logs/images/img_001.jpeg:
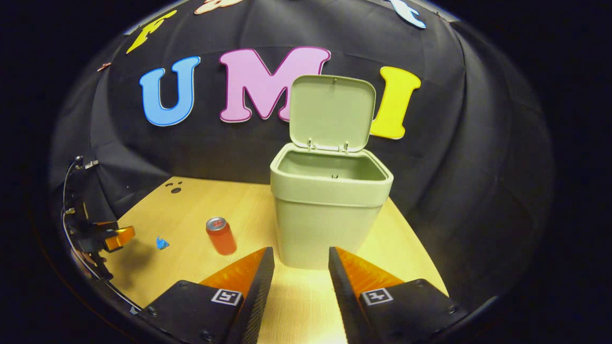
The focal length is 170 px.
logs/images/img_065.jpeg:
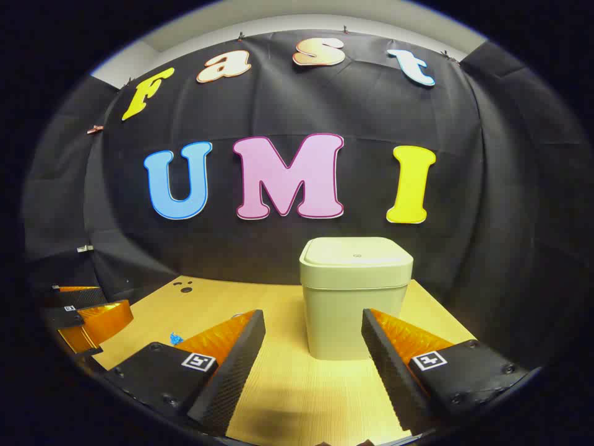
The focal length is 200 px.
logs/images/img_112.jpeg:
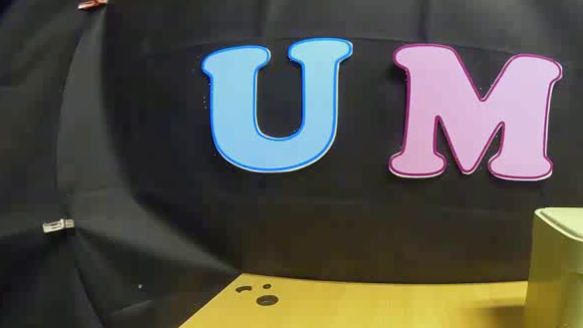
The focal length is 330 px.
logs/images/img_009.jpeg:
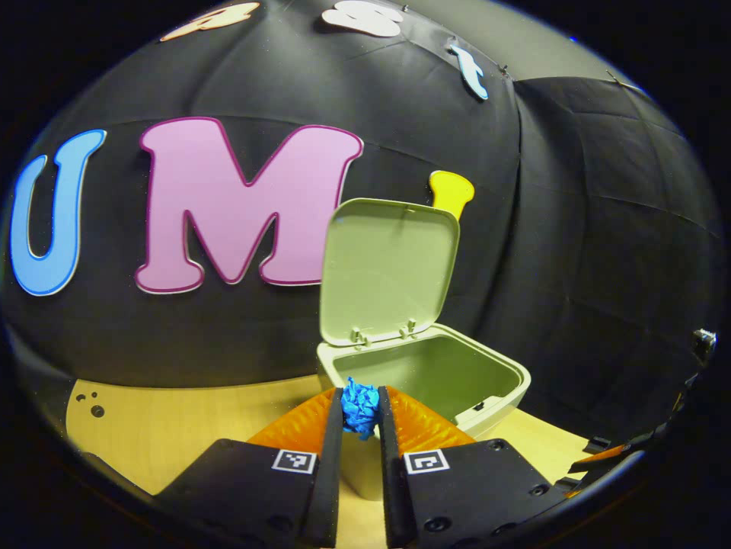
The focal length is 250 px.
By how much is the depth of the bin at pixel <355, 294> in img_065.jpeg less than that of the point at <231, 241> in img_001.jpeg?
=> 77 mm
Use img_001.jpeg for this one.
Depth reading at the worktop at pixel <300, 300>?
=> 253 mm
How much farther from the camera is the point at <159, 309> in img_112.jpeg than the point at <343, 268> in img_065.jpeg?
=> 521 mm
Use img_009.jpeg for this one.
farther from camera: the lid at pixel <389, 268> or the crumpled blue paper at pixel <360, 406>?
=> the lid
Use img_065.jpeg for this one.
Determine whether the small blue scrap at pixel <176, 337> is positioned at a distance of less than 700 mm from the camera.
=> yes
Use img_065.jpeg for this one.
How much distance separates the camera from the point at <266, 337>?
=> 444 mm
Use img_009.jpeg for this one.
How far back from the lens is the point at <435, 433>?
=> 76 mm
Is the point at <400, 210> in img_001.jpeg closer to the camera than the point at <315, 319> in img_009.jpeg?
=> no
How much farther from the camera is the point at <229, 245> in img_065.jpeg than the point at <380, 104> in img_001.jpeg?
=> 234 mm
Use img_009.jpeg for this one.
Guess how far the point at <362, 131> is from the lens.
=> 351 mm
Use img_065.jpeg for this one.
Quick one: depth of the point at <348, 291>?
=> 280 mm
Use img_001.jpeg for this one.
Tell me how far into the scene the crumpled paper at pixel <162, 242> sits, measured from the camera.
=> 334 mm
